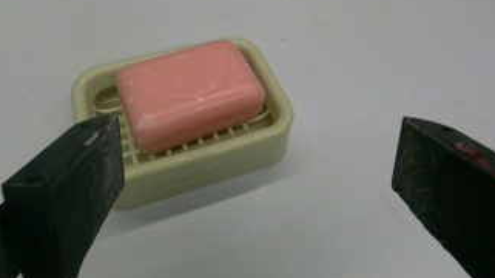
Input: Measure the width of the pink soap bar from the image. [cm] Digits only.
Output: 5.2
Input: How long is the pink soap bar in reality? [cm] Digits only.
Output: 7.4
